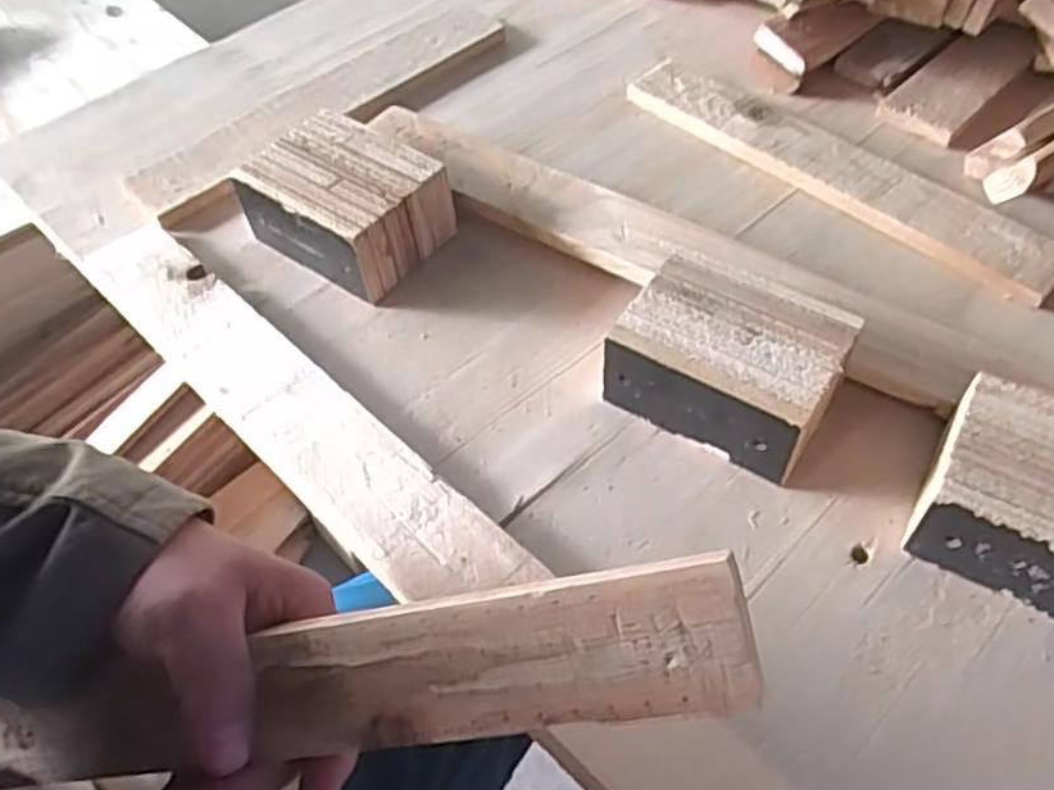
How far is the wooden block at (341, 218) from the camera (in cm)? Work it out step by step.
Opposite edges: (258, 151), (435, 252)
Actual size ≈ 14.3 cm
Size in pixels = √((435 − 258)² + (252 − 151)²) = 204 px
Focal length ≈ 860 px
Distance = focal length × actual size ÷ size in pixels = 860 × 14.3 ÷ 204 = 60.3 cm
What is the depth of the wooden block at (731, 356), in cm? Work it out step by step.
Opposite edges: (626, 308), (829, 406)
Actual size ≈ 13.2 cm
Size in pixels = √((829 − 626)² + (406 − 308)²) = 225 px
Distance = focal length × actual size ÷ size in pixels = 860 × 13.2 ÷ 225 = 50.5 cm
